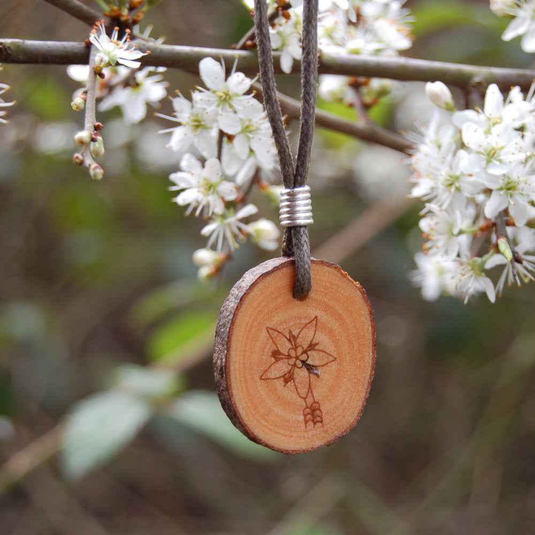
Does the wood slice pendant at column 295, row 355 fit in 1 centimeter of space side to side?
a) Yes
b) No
b
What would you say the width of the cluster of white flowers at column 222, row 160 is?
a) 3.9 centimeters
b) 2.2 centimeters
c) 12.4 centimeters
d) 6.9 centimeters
b
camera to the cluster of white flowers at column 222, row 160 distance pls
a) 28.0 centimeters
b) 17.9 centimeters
b
